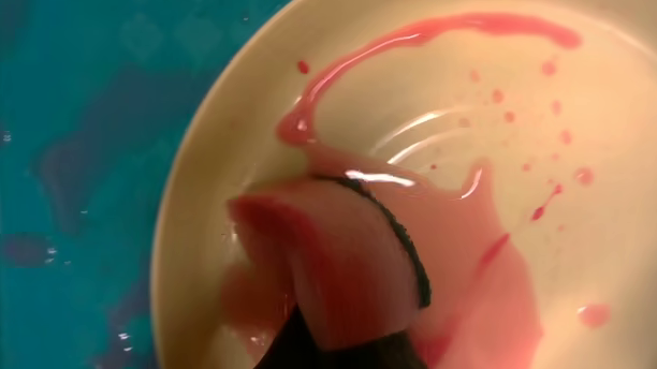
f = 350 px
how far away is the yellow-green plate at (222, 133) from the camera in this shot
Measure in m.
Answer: 0.101
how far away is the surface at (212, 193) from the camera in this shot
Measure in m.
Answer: 0.102
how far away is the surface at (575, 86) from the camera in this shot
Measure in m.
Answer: 0.103
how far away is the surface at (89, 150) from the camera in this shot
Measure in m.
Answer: 0.108
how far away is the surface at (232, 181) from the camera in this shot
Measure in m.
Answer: 0.102
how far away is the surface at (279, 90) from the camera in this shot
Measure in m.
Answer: 0.101
